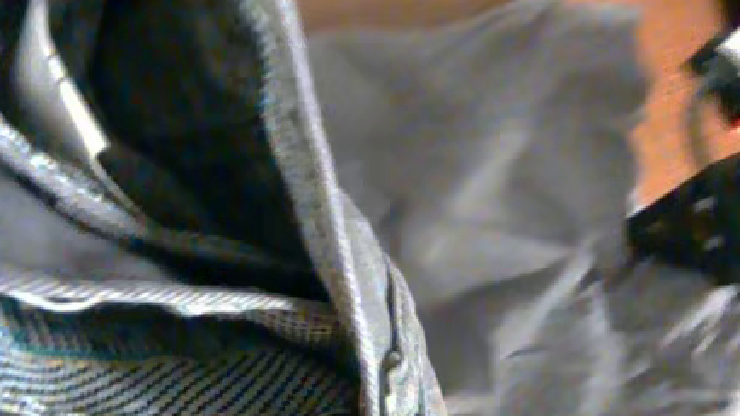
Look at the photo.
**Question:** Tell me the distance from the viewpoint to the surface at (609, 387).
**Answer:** The surface at (609, 387) sits 282 millimeters from the camera.

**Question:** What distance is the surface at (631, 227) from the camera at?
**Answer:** The surface at (631, 227) appears at a camera distance of 329 millimeters.

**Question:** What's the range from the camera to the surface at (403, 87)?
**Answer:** The surface at (403, 87) has a depth from the camera of 307 millimeters.

